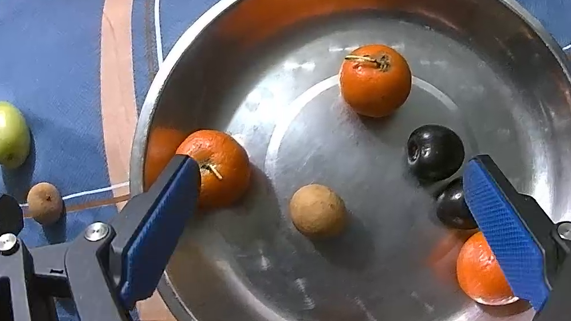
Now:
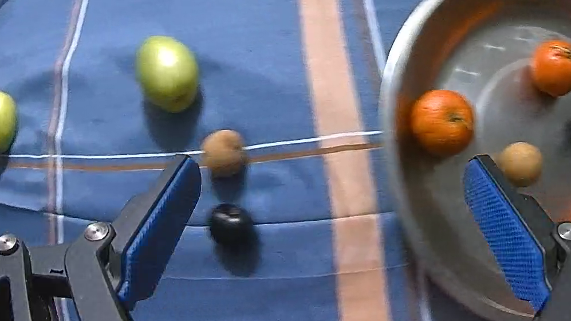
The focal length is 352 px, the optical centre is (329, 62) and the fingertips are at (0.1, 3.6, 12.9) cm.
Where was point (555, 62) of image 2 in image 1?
[357, 76]
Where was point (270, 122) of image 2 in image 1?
[77, 173]
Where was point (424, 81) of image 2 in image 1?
[200, 120]
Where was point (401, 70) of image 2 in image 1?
[151, 116]
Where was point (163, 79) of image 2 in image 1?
out of view
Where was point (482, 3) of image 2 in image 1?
[274, 16]
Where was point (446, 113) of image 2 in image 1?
[197, 160]
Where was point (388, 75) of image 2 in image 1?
[140, 123]
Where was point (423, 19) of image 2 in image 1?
[182, 53]
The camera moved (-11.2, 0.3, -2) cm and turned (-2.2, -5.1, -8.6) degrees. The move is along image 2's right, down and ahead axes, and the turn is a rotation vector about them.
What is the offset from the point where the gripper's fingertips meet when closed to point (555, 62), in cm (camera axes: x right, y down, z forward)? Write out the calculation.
Match in image 1: (357, 76)
Lens distortion: too large to triangulate
Depth ≈ 18.4 cm
Right of the camera ≈ 13.9 cm
Down from the camera ≈ 0.0 cm
From the fingertips = (right, down, depth) - fingertips = (13.9, 0.0, 18.4) - (0.1, 3.6, 12.9) = (13.8, -3.6, 5.5) cm
Between the fingers? no
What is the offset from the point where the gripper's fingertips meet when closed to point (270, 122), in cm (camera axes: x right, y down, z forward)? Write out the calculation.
Match in image 1: (77, 173)
Lens distortion: too large to triangulate
Depth ≈ 20.2 cm
Right of the camera = (x - centre x) · depth / focal length = (270 - 329) · 20.2 / 352 = -3.4 cm
Down from the camera = (y - centre y) · depth / focal length = (122 - 62) · 20.2 / 352 = 3.4 cm
From the fingertips = (right, down, depth) - fingertips = (-3.4, 3.4, 20.2) - (0.1, 3.6, 12.9) = (-3.5, -0.2, 7.3) cm
Between the fingers? no
